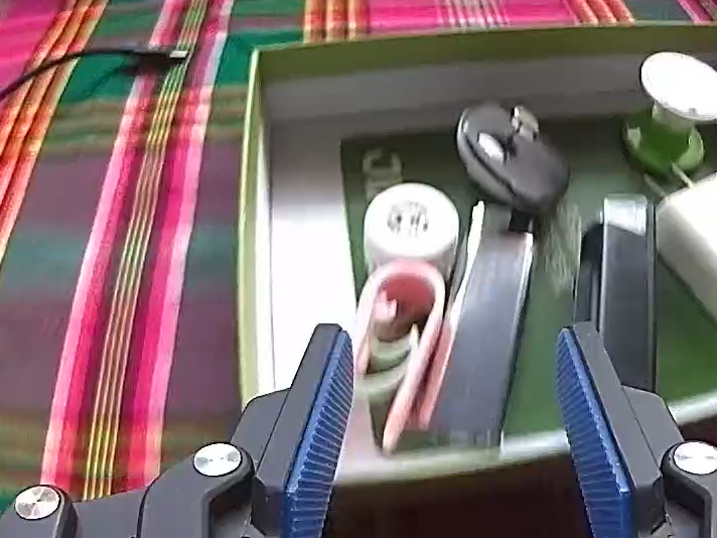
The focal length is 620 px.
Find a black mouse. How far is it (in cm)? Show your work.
Location: (513, 156)
Opposite edges: (473, 106), (548, 214)
Span in the image = √((548 − 473)² + (214 − 106)²) = 131 px
Real span ≈ 4.2 cm
Distance = focal length × real span ÷ span in the image = 620 × 4.2 ÷ 131 = 19.9 cm
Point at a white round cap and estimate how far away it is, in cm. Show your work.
Location: (412, 224)
Opposite edges: (364, 227), (458, 227)
Span in the image = 458 − 364 = 94 px
Real span ≈ 2.7 cm
Distance = focal length × real span ÷ span in the image = 620 × 2.7 ÷ 94 = 17.8 cm
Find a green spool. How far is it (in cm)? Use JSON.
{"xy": [669, 121], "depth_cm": 21.2}
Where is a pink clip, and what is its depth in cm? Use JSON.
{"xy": [407, 353], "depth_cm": 15.6}
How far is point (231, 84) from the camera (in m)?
0.243
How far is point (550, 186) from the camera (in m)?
0.195
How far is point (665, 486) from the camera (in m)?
0.074
